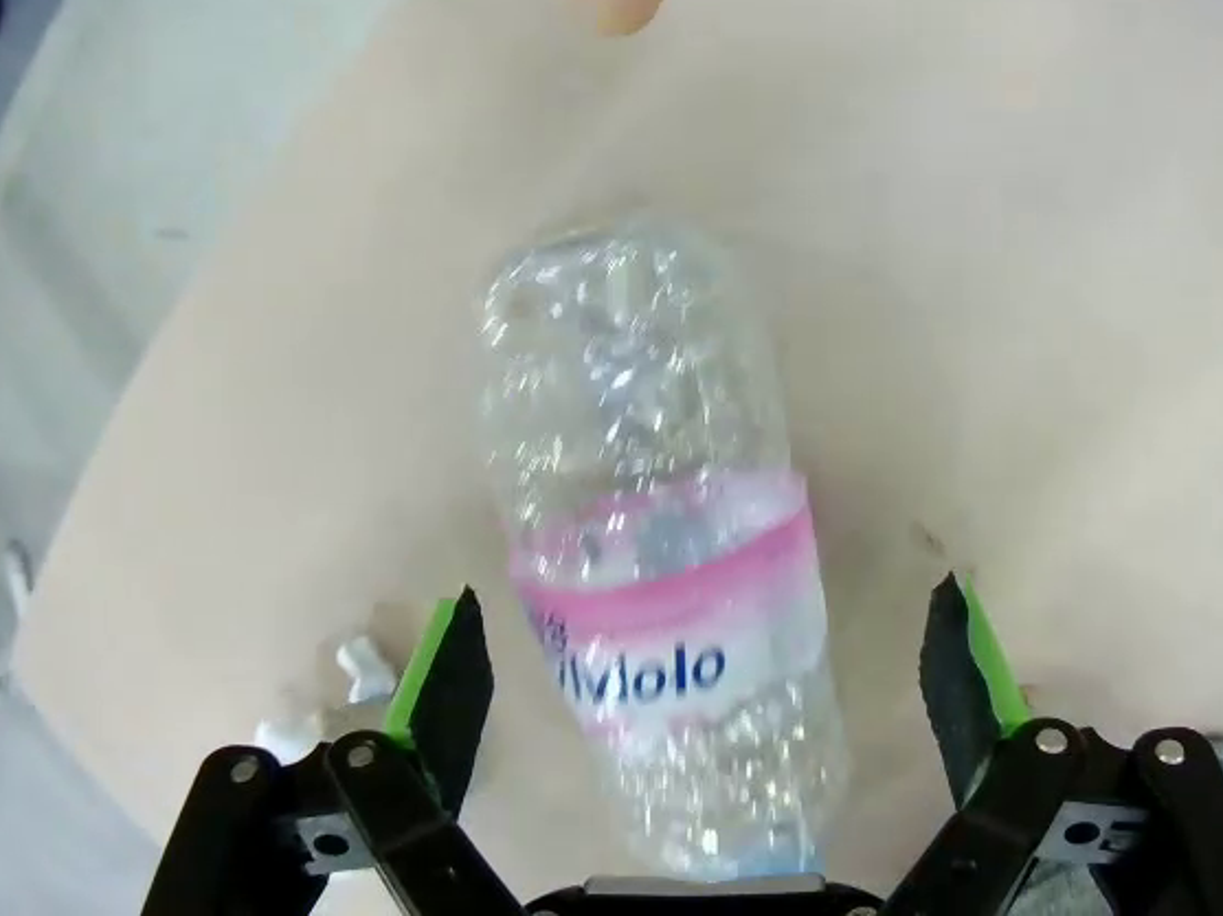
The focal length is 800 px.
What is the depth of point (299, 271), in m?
0.178
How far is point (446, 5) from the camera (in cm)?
15.8
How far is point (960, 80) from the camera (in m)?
0.147
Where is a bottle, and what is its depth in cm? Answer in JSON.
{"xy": [644, 409], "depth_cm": 12.9}
